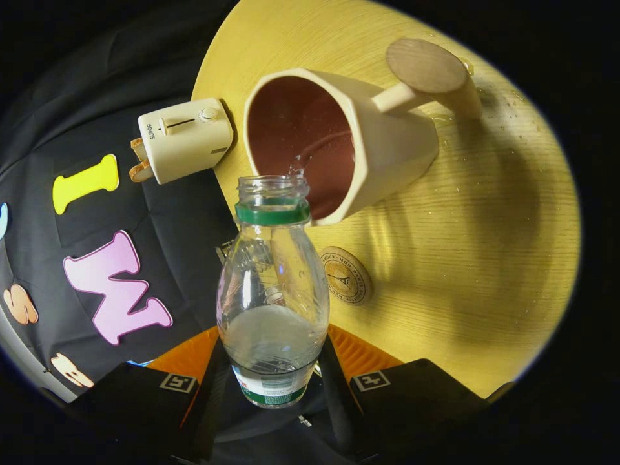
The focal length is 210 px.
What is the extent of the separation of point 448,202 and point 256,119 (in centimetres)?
14.7

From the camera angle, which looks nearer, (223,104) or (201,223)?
(223,104)

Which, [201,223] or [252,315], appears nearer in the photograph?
[252,315]

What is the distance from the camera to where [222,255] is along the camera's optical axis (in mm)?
385

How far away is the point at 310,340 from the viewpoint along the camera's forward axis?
0.093 metres

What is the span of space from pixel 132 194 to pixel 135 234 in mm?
155

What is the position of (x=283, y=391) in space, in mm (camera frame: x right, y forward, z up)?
(-11, 98, -117)

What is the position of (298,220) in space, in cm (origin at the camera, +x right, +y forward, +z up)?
(-0.5, 8.7, 0.6)

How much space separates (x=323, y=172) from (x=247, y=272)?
0.300ft

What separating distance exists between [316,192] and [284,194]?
0.049 metres

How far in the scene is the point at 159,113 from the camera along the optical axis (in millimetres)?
238

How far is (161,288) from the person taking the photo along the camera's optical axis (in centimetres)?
49.5

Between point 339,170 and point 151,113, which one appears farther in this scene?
point 151,113

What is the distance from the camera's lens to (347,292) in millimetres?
289

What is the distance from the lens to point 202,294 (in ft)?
1.824

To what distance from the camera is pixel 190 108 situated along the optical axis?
0.872 ft

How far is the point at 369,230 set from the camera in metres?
0.223

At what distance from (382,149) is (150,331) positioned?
748 mm

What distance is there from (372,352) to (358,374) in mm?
23

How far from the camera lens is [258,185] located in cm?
7.9

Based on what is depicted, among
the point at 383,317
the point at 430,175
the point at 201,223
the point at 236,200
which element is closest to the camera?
the point at 430,175

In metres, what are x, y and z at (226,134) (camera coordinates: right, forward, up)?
(-0.139, 0.313, 0.202)

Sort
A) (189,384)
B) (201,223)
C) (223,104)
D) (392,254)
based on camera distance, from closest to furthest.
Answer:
(189,384) < (392,254) < (223,104) < (201,223)
